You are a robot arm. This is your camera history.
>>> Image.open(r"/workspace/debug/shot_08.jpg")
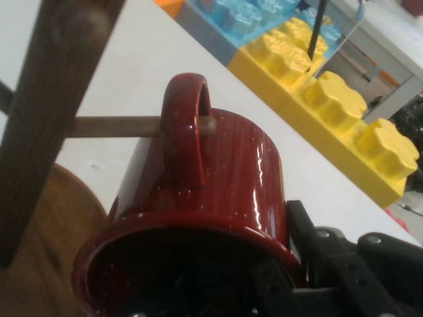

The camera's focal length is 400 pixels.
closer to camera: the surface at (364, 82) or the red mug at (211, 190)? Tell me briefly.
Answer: Going with the red mug at (211, 190).
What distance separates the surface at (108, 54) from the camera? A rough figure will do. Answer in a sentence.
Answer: Its depth is about 452 millimetres.
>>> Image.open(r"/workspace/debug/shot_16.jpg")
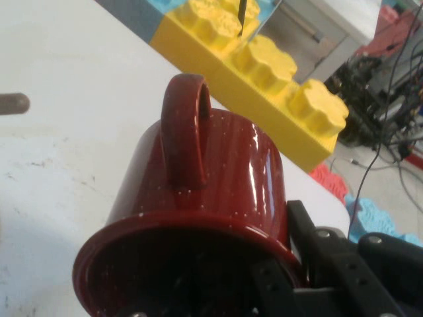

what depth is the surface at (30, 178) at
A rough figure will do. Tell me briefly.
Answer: Looks like 346 millimetres.
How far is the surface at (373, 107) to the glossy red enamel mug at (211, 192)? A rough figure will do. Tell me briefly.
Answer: Straight line: 2054 millimetres.
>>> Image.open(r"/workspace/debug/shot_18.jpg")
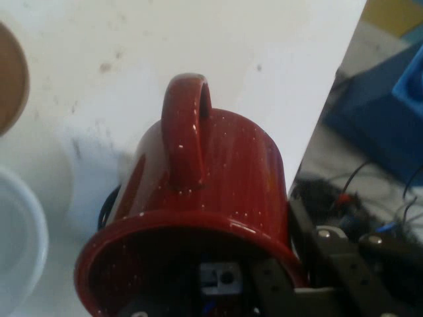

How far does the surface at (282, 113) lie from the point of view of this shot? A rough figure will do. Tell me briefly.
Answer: Close to 458 millimetres.
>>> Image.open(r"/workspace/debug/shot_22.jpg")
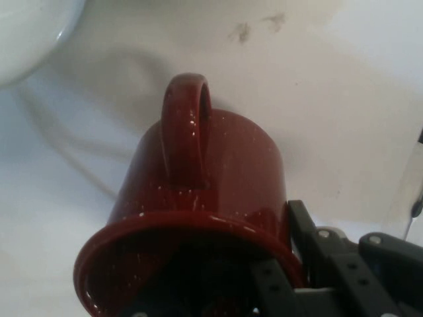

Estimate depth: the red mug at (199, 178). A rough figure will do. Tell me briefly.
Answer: About 141 millimetres from the camera.
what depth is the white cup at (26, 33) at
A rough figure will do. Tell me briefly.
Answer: Roughly 224 millimetres.
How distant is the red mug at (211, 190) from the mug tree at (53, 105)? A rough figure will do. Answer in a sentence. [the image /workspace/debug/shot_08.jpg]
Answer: They're about 68 millimetres apart.
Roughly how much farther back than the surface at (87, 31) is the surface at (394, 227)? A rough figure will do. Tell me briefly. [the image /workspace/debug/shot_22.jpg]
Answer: 62 millimetres behind.
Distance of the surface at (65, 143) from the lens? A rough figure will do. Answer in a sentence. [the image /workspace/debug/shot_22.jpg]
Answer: Its depth is about 275 millimetres.
